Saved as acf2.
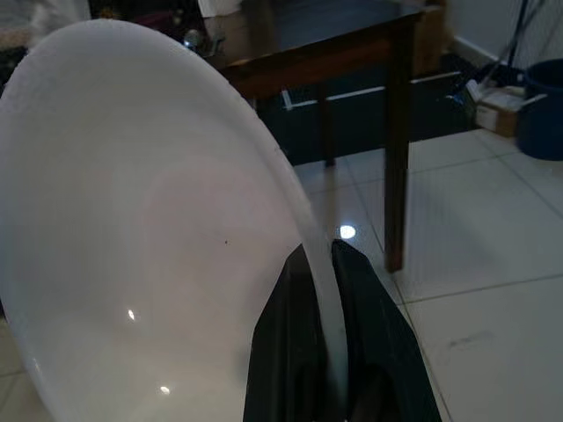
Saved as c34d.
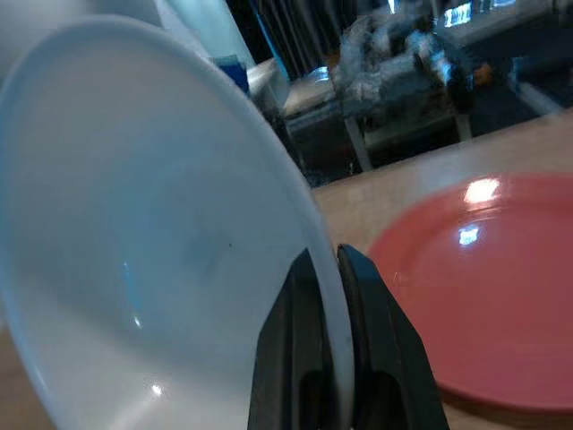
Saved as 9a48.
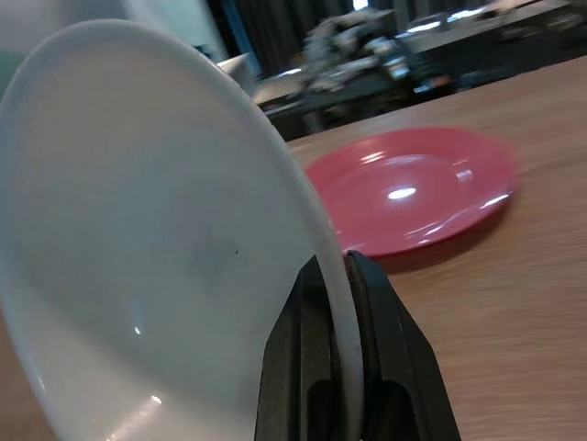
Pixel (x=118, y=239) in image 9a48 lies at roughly one hundred forty-six millimetres from the camera.
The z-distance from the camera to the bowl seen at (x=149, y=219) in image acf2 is one hundred thirty-six millimetres.
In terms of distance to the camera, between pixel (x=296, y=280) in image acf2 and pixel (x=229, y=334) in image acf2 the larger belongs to pixel (x=229, y=334) in image acf2.
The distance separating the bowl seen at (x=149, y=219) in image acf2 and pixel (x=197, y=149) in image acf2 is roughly forty-one millimetres.
